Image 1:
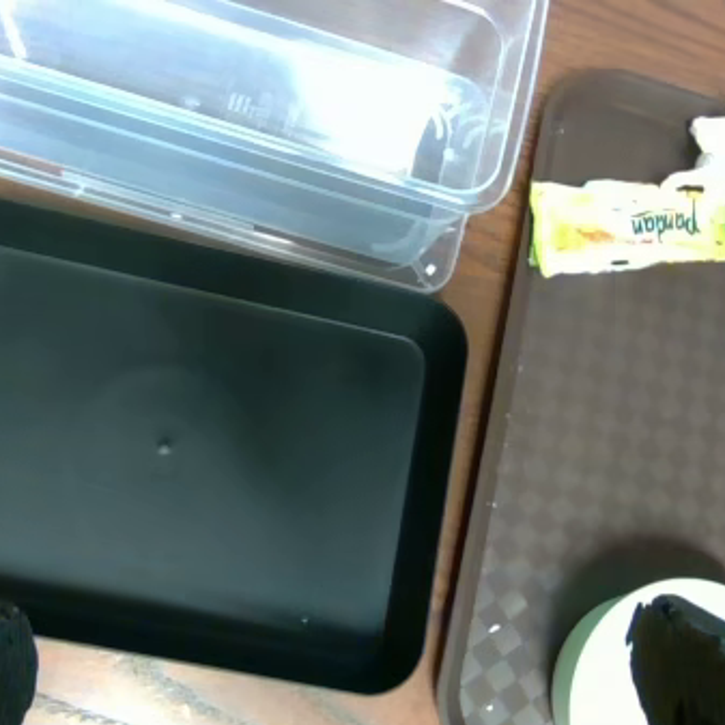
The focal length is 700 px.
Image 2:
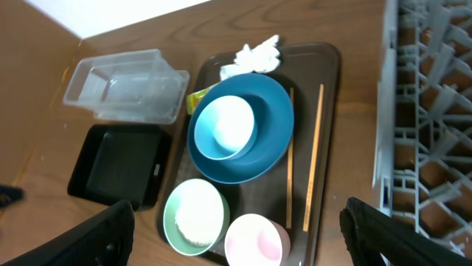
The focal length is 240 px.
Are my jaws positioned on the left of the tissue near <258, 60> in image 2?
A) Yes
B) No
A)
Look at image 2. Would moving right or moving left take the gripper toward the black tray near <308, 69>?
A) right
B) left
A)
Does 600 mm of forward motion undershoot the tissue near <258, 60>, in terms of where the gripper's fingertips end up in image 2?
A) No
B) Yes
A)
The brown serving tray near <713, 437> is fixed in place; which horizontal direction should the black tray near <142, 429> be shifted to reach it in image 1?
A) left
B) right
B)
